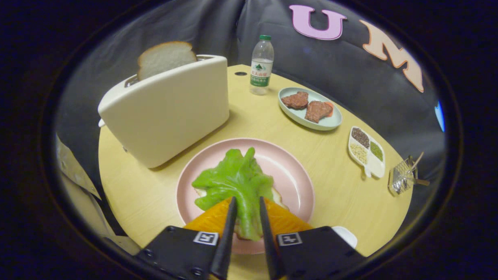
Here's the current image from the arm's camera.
Operator: Does the camera see the spot at (314, 133) from a shorter distance than the pink plate at (293, 178)? (yes/no)
Robot: No
Operator: The spot at (340, 216) and the pink plate at (293, 178): distance? Use a full sentence.
Robot: Measured in 3D, the distance from the spot at (340, 216) to the pink plate at (293, 178) is 14.8 cm.
Operator: How much distance lies between the spot at (214, 108) and the spot at (314, 133), point to point? Use a full sentence.
Robot: The segment joining the spot at (214, 108) and the spot at (314, 133) has a length of 24.4 cm.
Operator: Q: distance between the spot at (213, 103) and the spot at (172, 97)? Use a full sentence.
Robot: The spot at (213, 103) and the spot at (172, 97) sit about 8.2 cm from each other.
Operator: From the camera, how far is the spot at (213, 103)? Use a full sentence.
Robot: The camera is separated from the spot at (213, 103) by 22.6 cm.
Operator: Could you work out the distance between the spot at (327, 197) and the spot at (214, 159)? Use a full sentence.
Robot: The spot at (214, 159) lies at a distance from the spot at (327, 197) of about 23.4 cm.
Operator: Would the spot at (214, 159) be more than 15 cm from the camera in this shot? (yes/no)
Robot: Yes
Operator: what is distance of the spot at (214, 108) to the camera
Use a full sentence.
Robot: The z-distance from the camera to the spot at (214, 108) is 24.0 cm.
